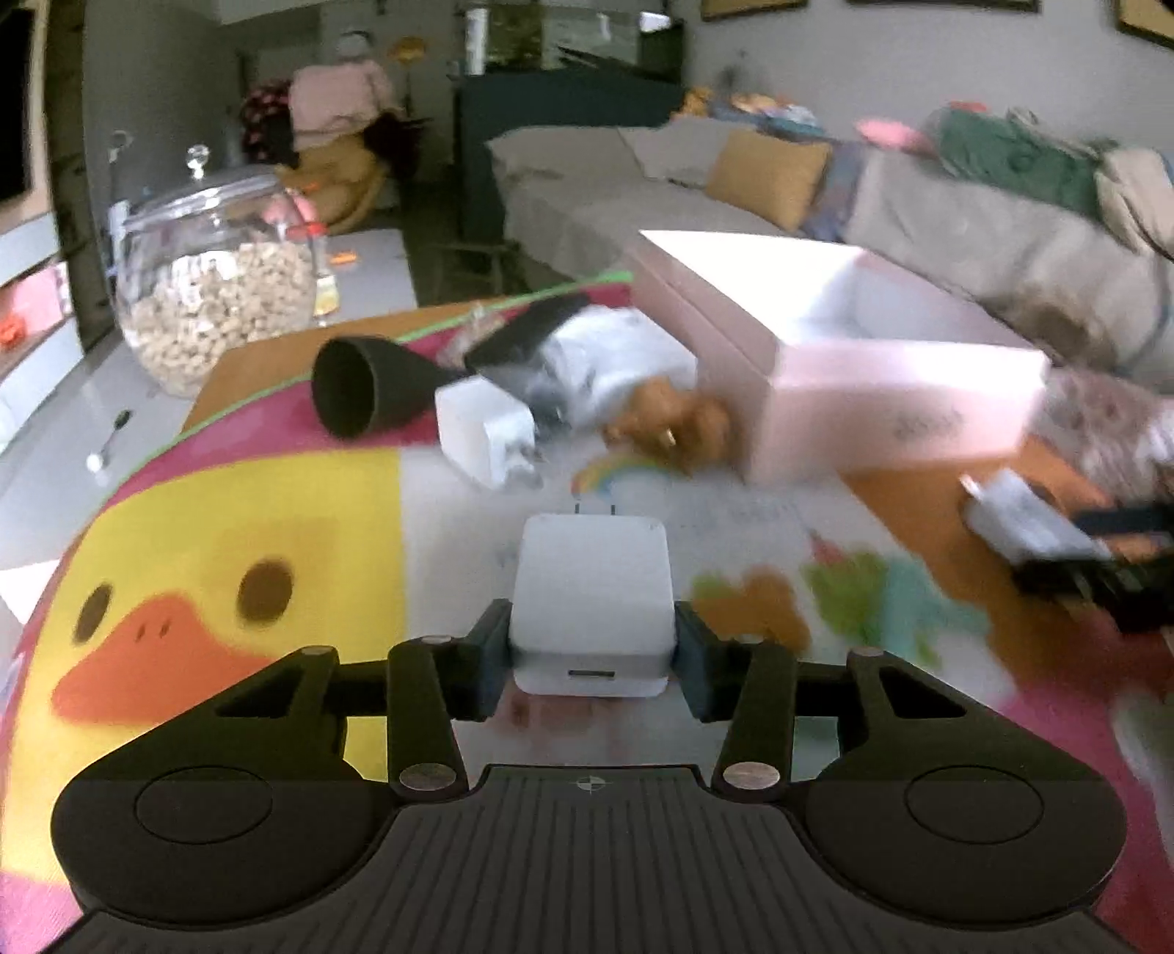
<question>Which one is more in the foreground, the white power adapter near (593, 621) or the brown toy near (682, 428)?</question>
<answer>The white power adapter</answer>
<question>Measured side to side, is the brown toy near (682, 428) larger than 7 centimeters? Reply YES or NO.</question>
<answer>NO</answer>
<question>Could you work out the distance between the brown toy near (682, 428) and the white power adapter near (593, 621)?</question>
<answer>13.1 centimeters</answer>
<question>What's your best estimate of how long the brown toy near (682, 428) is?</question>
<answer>5.0 centimeters</answer>
